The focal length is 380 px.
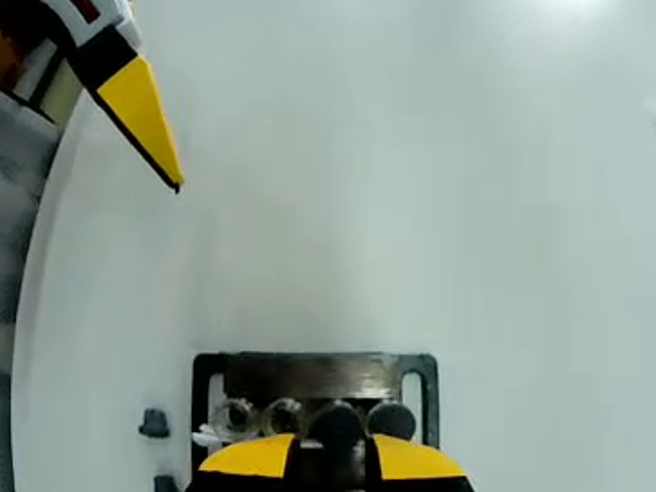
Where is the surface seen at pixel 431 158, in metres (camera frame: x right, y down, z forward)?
(0.072, -0.062, 0.259)

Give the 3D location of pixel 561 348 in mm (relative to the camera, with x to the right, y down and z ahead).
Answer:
(151, 65, 210)

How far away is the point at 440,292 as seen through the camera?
0.739 ft

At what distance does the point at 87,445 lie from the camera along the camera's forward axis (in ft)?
0.619

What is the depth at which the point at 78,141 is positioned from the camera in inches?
10.69

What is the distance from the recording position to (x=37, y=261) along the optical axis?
23.4 centimetres

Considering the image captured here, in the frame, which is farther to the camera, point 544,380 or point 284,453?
point 544,380

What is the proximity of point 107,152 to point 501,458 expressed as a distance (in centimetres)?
35.4

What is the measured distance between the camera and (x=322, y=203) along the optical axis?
0.808 feet

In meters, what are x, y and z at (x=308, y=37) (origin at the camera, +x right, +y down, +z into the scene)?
(-0.017, -0.186, 0.306)

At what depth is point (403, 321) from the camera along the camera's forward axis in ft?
0.719

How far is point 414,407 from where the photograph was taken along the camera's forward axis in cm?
20.1

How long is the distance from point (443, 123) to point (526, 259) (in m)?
0.116

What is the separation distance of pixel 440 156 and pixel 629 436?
0.820 ft

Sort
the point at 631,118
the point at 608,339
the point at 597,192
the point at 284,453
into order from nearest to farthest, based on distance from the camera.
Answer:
the point at 284,453
the point at 608,339
the point at 597,192
the point at 631,118

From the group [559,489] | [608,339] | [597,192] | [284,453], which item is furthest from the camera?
[597,192]

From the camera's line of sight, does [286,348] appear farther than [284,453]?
Yes

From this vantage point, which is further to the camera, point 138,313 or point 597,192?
point 597,192

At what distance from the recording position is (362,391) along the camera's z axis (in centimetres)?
16.1

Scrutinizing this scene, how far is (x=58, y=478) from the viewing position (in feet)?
0.584

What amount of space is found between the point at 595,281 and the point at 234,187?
263mm

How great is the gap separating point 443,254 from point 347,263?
0.061 m

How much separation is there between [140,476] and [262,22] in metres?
0.379
